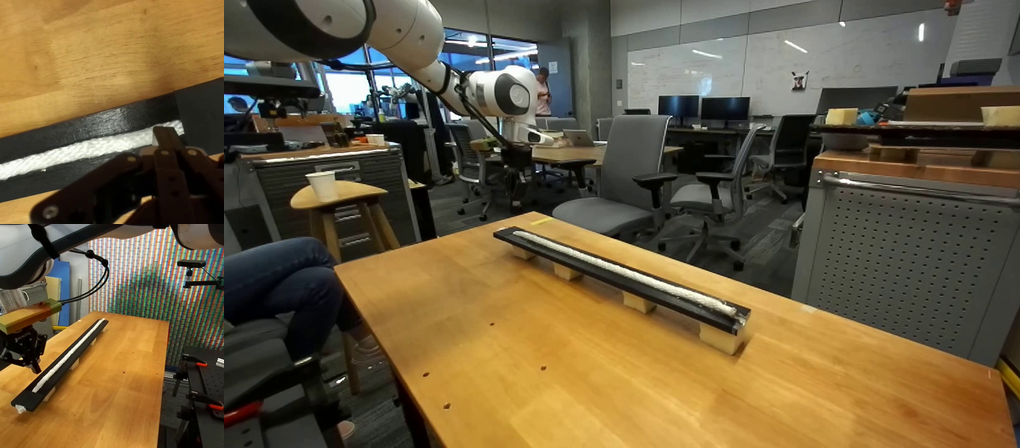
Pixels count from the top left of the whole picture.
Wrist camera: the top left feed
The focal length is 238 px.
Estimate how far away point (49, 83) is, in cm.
28.9
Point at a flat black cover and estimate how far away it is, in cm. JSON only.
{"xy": [207, 117], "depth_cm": 22.5}
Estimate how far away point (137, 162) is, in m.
0.118
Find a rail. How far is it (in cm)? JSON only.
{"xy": [108, 120], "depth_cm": 23.5}
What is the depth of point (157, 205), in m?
0.085
